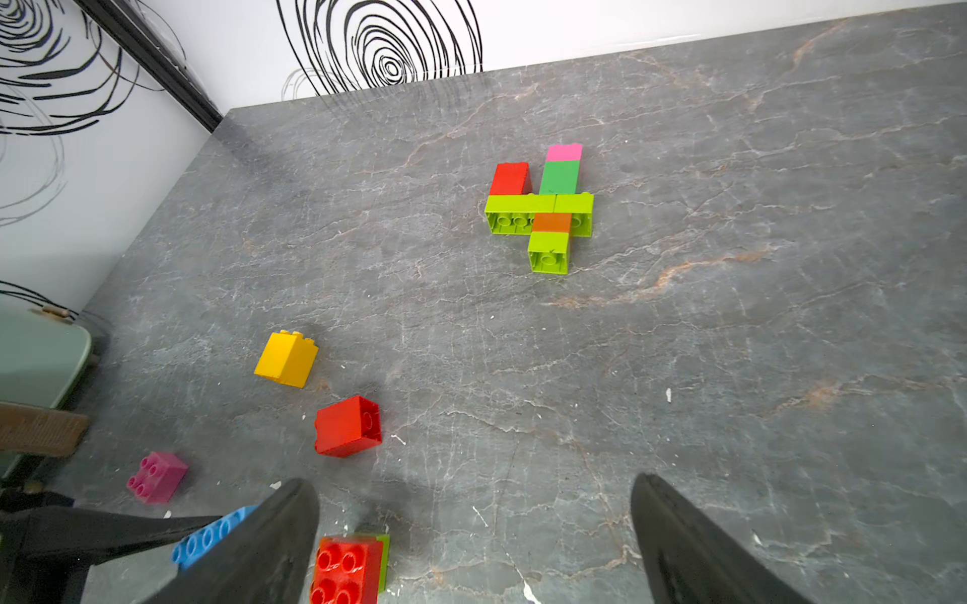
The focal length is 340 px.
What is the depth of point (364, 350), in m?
0.325
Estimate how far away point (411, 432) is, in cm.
27.7
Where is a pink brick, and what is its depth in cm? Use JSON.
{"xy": [157, 476], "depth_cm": 30.5}
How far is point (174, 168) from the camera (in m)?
0.643
